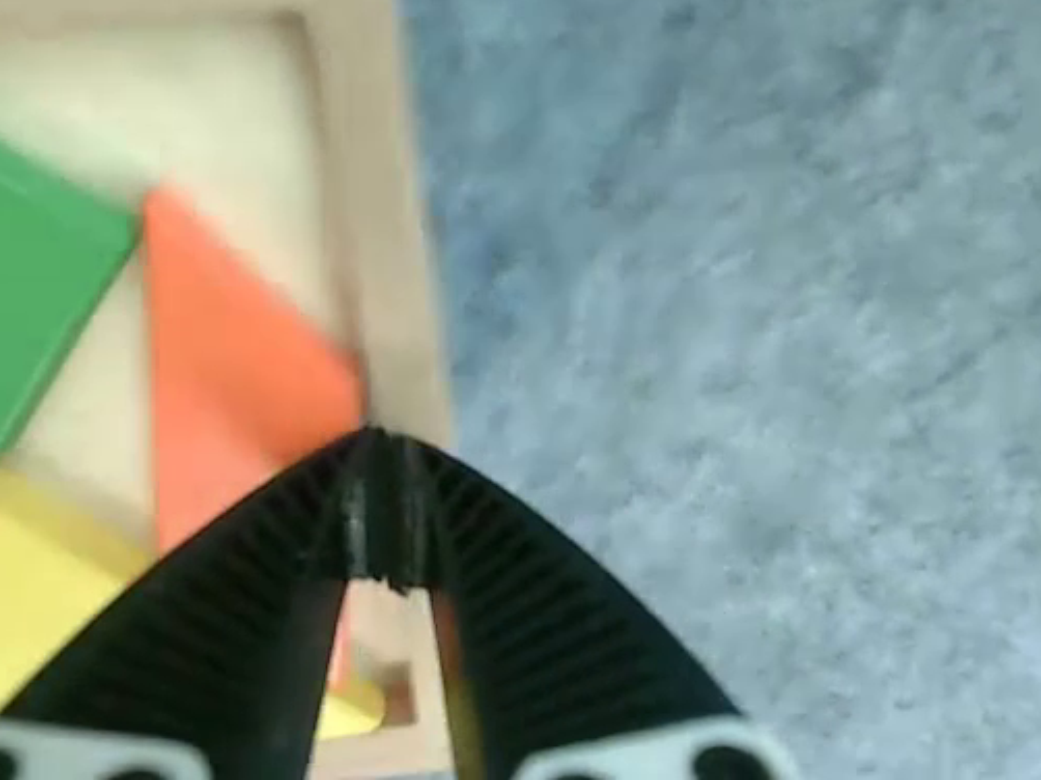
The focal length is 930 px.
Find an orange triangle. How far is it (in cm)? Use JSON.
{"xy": [229, 368], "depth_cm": 11.5}
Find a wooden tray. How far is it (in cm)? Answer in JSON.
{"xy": [366, 96], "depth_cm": 10.6}
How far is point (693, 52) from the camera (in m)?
0.112
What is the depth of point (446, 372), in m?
0.125
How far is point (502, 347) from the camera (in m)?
0.125
